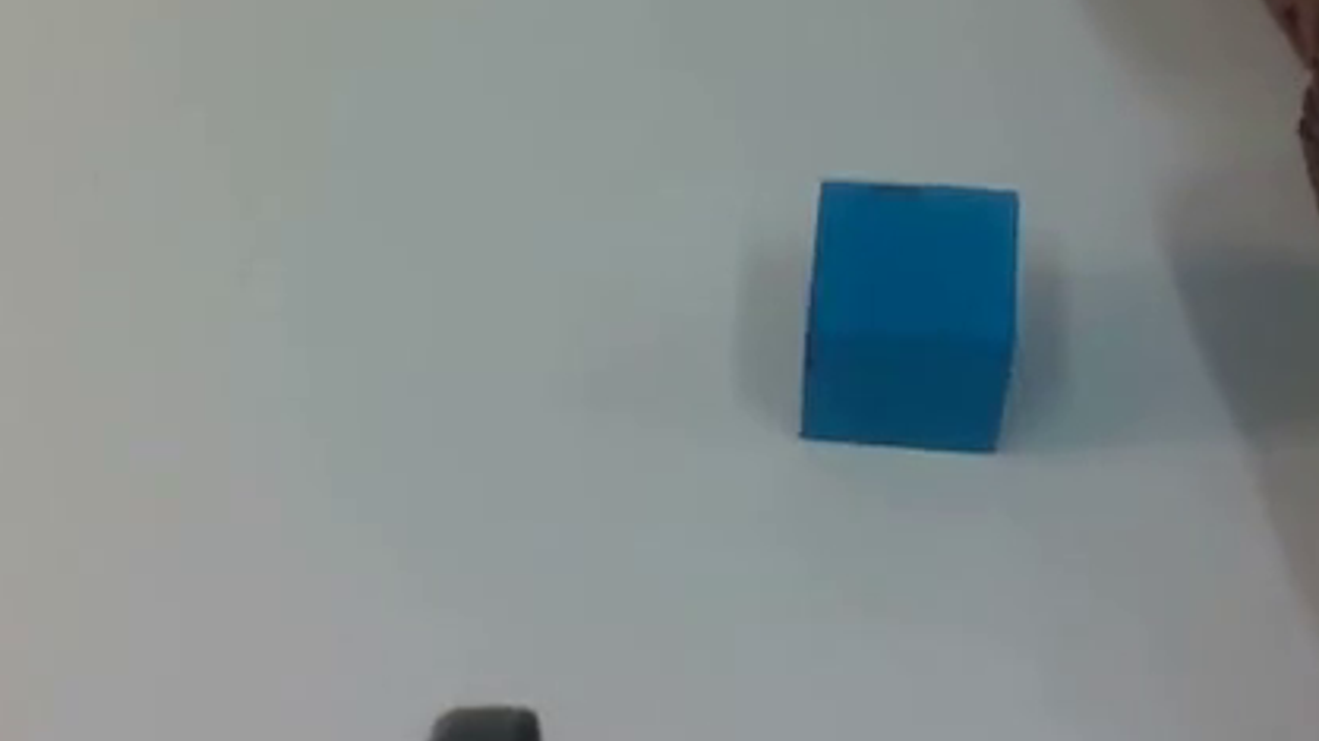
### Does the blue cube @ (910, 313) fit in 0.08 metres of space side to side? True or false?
true

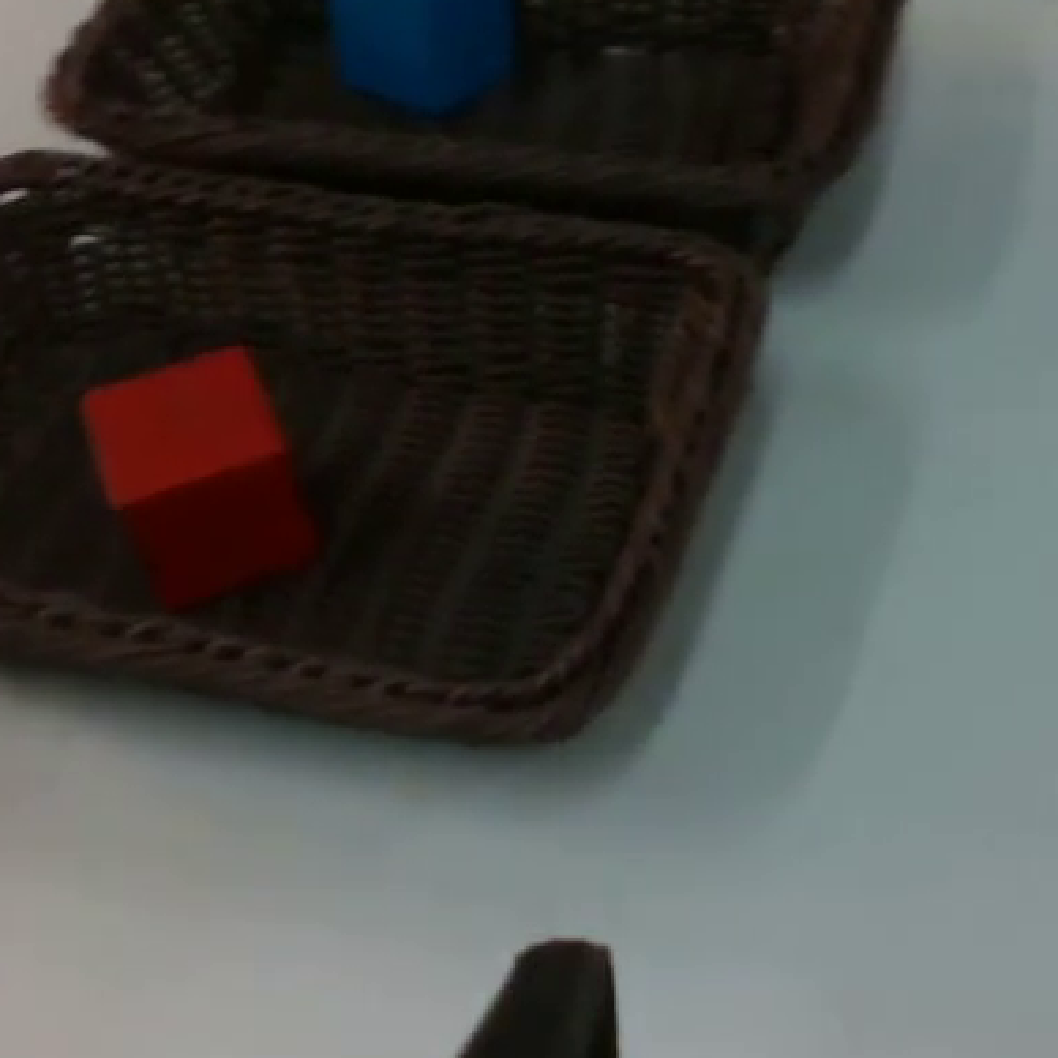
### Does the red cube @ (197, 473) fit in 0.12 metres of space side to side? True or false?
true

